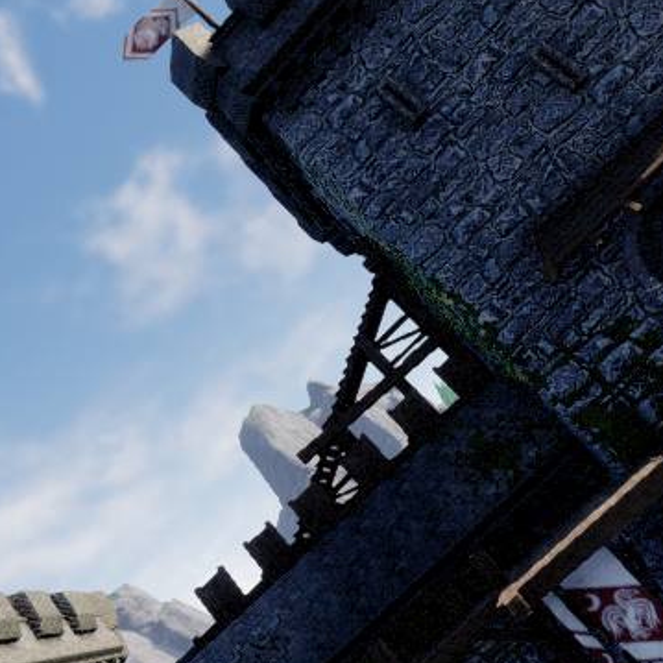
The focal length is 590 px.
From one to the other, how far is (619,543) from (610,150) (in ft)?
32.4

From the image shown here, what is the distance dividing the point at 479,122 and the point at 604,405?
788cm

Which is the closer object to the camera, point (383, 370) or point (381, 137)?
point (381, 137)

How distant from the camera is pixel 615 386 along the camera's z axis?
13215 millimetres

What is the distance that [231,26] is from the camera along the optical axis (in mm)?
18510

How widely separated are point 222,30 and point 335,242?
9.79 meters

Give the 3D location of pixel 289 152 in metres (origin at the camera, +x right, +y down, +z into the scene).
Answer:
(-1.17, -5.09, 18.59)

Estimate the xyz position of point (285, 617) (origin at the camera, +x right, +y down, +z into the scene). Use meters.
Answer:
(-1.27, 8.04, 15.58)

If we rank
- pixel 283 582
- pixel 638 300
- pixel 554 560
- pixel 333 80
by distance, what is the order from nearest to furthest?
pixel 554 560, pixel 638 300, pixel 283 582, pixel 333 80

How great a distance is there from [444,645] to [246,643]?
658 centimetres

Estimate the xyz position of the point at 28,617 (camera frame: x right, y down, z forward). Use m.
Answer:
(-10.84, 10.37, 20.56)

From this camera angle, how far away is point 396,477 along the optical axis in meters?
16.0

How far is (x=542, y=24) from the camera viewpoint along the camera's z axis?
1606 centimetres

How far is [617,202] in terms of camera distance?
44.6 ft

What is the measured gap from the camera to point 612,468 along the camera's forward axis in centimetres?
1386

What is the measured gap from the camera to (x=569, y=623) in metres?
9.73

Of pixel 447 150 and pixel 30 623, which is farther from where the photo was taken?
pixel 30 623

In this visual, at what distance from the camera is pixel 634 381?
43.0ft

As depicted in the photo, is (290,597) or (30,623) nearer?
(290,597)

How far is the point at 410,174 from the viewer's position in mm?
16214

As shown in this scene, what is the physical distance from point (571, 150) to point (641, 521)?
9.00m

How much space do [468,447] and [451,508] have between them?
173cm

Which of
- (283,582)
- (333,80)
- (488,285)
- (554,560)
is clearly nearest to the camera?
(554,560)
